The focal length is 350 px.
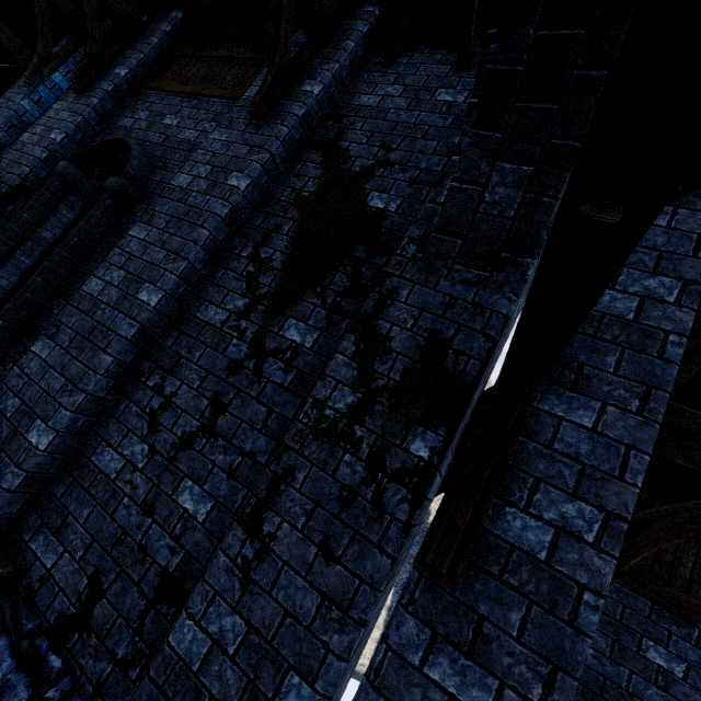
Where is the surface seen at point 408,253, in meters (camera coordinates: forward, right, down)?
(2.74, 0.45, -0.76)

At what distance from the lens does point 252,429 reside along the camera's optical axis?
9.18 feet

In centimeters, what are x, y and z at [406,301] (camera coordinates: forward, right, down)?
(257, 41, -36)

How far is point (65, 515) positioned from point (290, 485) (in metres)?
2.17

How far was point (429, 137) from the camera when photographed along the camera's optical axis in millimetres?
3607

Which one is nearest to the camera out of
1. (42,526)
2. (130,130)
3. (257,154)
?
(42,526)

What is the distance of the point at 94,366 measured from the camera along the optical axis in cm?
312

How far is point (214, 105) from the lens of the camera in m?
4.96

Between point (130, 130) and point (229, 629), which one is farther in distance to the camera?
point (130, 130)

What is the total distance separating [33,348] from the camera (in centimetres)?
343

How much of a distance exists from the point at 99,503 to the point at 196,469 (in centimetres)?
91

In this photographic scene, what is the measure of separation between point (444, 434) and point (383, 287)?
1171mm

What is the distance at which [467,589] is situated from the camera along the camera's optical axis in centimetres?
181

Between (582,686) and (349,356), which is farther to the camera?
(582,686)

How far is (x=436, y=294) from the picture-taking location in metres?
2.54

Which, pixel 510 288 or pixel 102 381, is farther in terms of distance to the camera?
pixel 102 381

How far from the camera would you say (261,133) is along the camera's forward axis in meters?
3.90

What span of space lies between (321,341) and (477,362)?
50.5 inches

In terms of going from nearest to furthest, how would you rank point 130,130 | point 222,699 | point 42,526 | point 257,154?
point 222,699 < point 42,526 < point 257,154 < point 130,130

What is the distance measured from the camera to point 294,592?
6.57 feet

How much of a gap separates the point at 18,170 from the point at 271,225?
14.5 ft

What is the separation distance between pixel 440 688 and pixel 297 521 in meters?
1.06

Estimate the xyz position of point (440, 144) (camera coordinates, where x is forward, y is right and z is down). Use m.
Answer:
(3.53, 0.91, -2.08)
